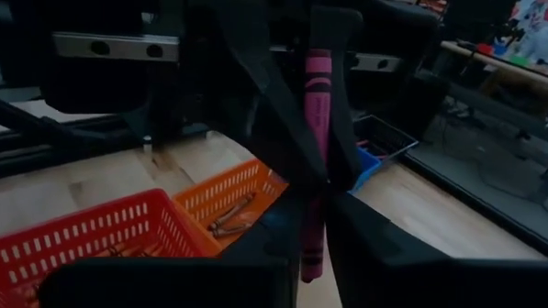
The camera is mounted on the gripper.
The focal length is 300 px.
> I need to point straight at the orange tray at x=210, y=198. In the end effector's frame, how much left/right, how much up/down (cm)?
10.0 left / 13.2 down
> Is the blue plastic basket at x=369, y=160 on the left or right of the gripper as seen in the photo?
right
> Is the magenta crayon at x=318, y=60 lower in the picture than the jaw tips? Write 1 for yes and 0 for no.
0
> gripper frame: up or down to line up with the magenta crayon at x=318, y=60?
up
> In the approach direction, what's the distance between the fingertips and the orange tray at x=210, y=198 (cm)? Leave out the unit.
21.7
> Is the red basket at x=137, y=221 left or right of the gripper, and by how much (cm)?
16.7 left
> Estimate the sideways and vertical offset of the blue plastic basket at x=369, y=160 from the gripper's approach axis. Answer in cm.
12.6 right / 13.8 down
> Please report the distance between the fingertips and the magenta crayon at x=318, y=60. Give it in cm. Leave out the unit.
4.7
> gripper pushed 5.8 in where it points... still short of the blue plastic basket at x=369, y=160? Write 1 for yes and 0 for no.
1
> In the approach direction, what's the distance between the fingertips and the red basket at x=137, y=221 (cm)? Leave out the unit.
16.9
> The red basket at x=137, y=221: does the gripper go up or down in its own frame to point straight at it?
down
